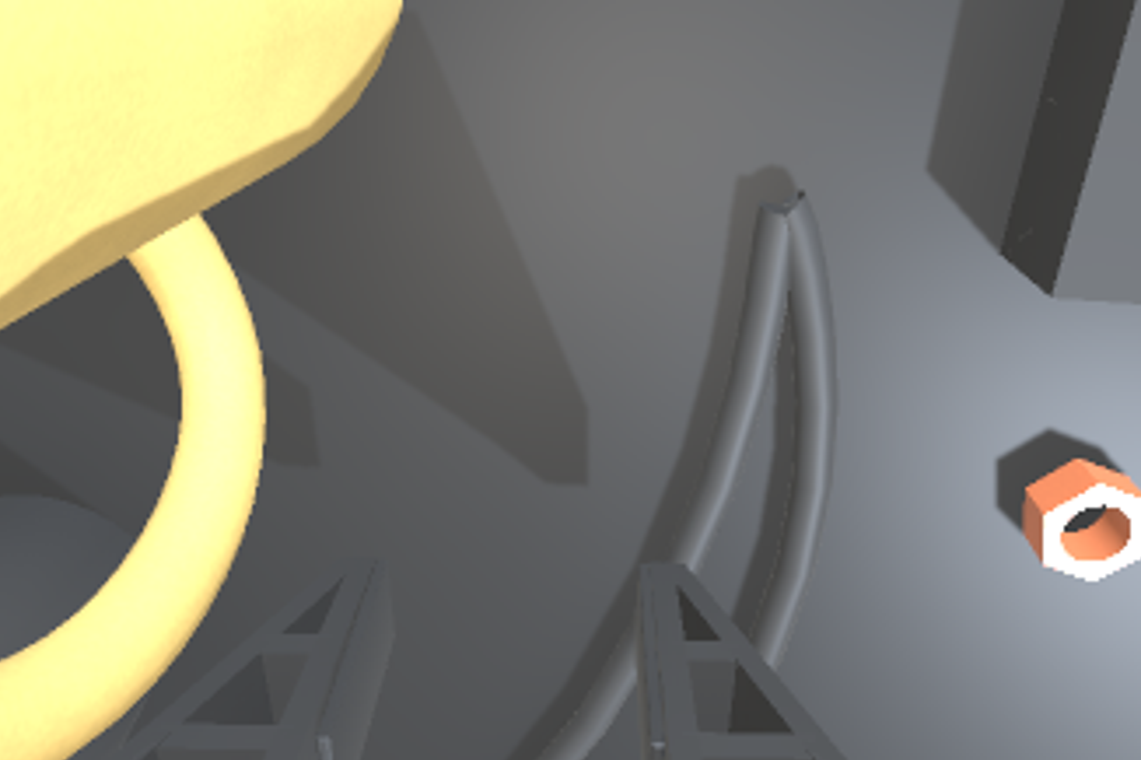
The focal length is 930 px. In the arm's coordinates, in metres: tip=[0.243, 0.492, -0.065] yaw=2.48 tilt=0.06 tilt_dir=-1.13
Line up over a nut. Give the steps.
Nut: pixel (1093, 541)
Going straight down, the gripper lands at: (531, 512)
Error right in the picture ~ 0.094 m
Error up in the picture ~ 0.002 m
Picture right, in the arm's axes = (cos(yaw), sin(yaw)) = (cos(2.48), sin(2.48)) = (-0.789, 0.614)
Picture up, in the arm's axes = (-sin(yaw), cos(yaw)) = (-0.614, -0.789)
Move = error right * picture right + error up * picture up = 0.094 * (-0.789, 0.614) + 0.002 * (-0.614, -0.789) = (-0.075, 0.056) m
Target = tip + move = (0.243, 0.492) + (-0.075, 0.056) = (0.168, 0.548) m
Distance to move = sqrt((-0.075)**2 + 0.056**2) = 0.094 m
Already lined up (within 0.02 m)? 0.094 >= 0.02, so no
